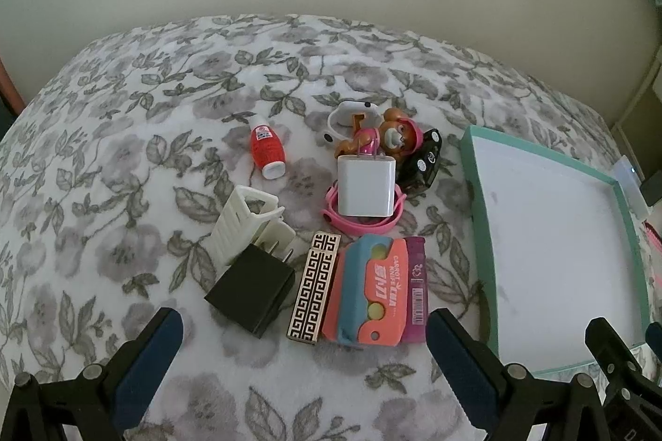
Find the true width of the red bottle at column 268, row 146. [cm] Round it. 3
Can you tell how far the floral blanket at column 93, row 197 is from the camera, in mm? 248
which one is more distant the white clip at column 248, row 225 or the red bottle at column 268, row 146 red bottle
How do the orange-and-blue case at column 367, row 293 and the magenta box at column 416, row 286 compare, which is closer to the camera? orange-and-blue case
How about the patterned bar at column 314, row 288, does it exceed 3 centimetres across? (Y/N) N
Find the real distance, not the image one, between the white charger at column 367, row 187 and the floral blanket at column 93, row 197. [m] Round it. 0.27
